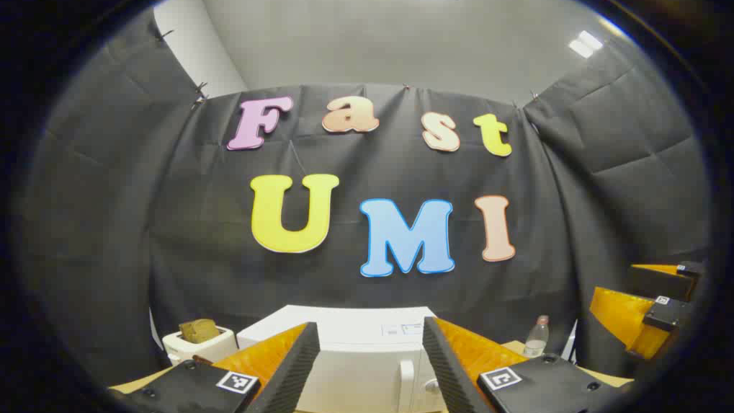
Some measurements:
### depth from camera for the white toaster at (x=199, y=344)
0.364 m

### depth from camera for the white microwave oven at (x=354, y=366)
0.319 m

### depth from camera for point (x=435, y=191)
0.942 m

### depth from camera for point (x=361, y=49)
1.966 m

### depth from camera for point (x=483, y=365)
0.070 m

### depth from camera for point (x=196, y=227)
0.765 m

